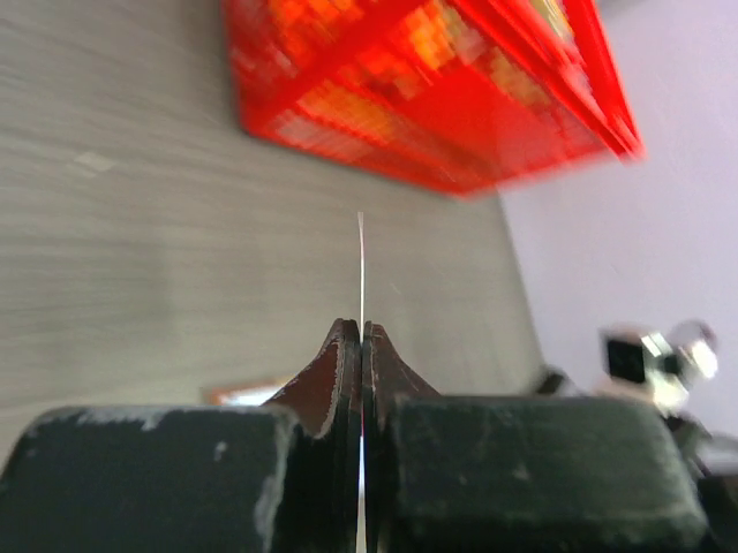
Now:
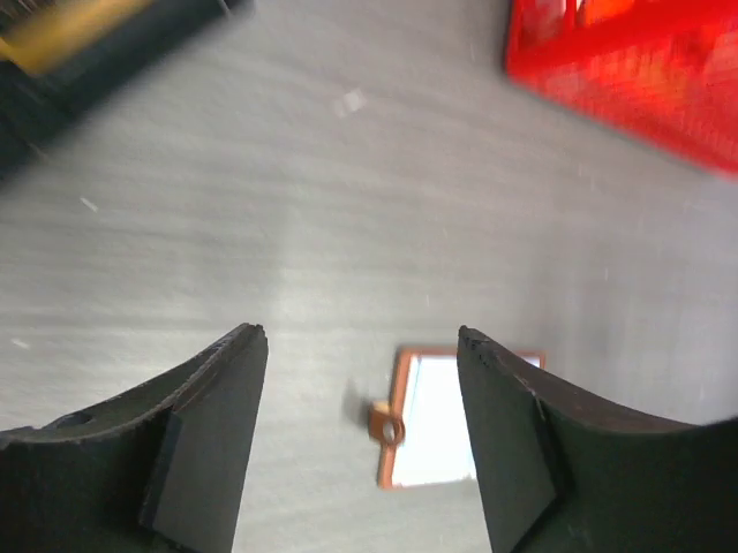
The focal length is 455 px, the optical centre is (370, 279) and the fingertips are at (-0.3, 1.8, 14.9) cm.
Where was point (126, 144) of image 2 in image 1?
out of view
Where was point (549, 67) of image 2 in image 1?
[272, 114]
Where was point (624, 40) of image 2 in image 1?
[314, 80]
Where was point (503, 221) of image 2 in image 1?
[279, 255]
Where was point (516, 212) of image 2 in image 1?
[290, 246]
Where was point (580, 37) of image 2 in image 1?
[284, 87]
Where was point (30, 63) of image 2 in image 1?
out of view
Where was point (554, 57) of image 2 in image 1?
[272, 105]
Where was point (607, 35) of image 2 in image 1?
[302, 80]
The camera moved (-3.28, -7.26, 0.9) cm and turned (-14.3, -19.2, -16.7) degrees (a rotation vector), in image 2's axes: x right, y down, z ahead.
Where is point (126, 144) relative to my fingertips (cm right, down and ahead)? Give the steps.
In image 1: out of view, so can't triangulate
Depth ≈ 22.8 cm
Right of the camera ≈ -12.4 cm
Down from the camera ≈ -6.8 cm
Offset = (right, down, depth) − fingertips = (-12.4, -6.8, 22.8) − (-0.3, 1.8, 14.9) = (-12.1, -8.6, 7.9) cm
Between the fingers? no
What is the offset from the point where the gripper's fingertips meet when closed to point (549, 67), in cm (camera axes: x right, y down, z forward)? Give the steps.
In image 1: (272, 114)
Lens distortion: small
With the camera's turn undone = (272, 114) rotated by (14.3, 19.2, 16.7) degrees = (499, -32)
Parallax in y = -32 − 67 = -99 px
Pixels from centre = -32 − 279 = -311 px
Depth = (focal length × move down − pixels from centre × move ahead) ÷ parallax = (455 × (-7.26) − (-311) × 0.9) ÷ (-99) = (-3303.3 − (-279.9)) ÷ (-99) = -3023.4 ÷ (-99) = 30.5 cm
Right of the camera ≈ 12.2 cm
Down from the camera ≈ -14.4 cm
Offset = (right, down, depth) − fingertips = (12.2, -14.4, 30.5) − (-0.3, 1.8, 14.9) = (12.5, -16.2, 15.6) cm
Between the fingers? no
